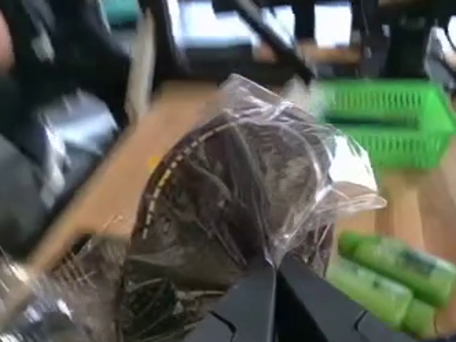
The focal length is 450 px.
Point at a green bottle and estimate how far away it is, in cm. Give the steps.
Location: (409, 265)
Edges: (342, 234), (454, 290)
Span in the image = √((454 - 342)² + (290 - 234)²) = 125 px
True span ≈ 9.8 cm
Distance = focal length × true span / span in the image = 450 × 9.8 / 125 = 35.3 cm
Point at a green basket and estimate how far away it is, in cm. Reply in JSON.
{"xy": [394, 103], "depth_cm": 54.1}
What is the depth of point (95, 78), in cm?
74.6
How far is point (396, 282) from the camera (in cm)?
35.0
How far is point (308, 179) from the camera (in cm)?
11.3
